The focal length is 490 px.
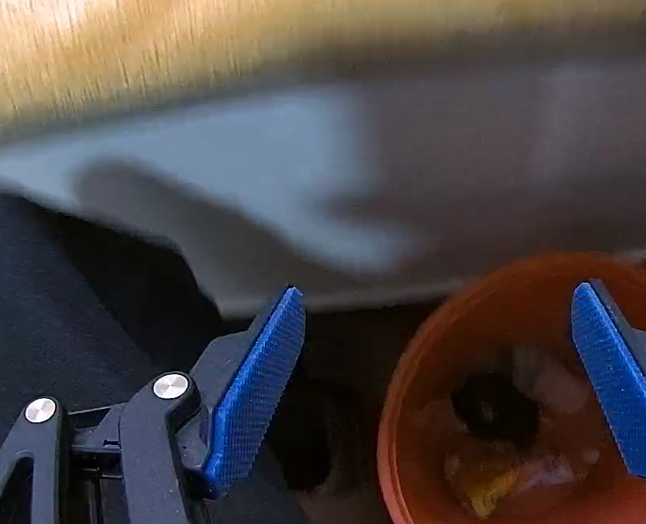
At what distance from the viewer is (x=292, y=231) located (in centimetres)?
34.6

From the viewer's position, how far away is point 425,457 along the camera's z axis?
40.0 centimetres

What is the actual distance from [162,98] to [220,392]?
0.11 metres

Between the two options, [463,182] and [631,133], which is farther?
[463,182]

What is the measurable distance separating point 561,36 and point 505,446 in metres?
0.39

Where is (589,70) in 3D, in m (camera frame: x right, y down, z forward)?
(0.116, -0.083, 0.178)

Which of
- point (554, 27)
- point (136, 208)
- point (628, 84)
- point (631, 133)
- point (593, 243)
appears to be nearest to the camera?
point (554, 27)

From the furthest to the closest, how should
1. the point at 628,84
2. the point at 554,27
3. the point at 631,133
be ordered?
the point at 631,133 > the point at 628,84 > the point at 554,27

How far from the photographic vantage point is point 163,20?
131 millimetres

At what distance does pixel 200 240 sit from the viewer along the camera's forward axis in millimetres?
364

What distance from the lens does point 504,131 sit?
0.23 m

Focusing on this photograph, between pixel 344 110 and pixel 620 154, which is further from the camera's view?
pixel 620 154

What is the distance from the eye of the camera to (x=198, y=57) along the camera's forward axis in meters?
0.14

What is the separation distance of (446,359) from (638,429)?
28.6 cm

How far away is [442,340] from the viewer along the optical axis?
0.31 metres

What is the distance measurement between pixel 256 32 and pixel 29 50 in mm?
89

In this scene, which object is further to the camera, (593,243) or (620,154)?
(593,243)

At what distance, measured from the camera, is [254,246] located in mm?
375

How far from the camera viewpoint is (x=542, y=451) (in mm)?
408

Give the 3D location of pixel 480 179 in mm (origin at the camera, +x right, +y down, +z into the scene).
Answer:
(94, -49, 275)

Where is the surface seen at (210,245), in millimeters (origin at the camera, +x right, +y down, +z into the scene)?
(-88, -11, 374)

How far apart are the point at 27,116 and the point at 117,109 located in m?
0.04

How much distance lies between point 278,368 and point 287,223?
0.23 meters
